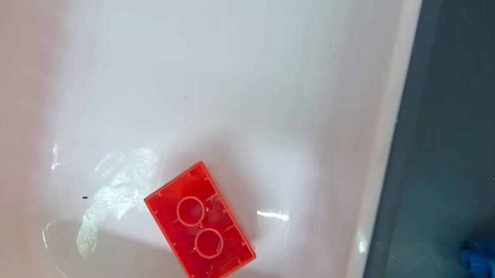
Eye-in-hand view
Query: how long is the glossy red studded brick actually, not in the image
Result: around 0.048 metres
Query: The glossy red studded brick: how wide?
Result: around 0.032 metres
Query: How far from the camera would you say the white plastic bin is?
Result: around 0.189 metres
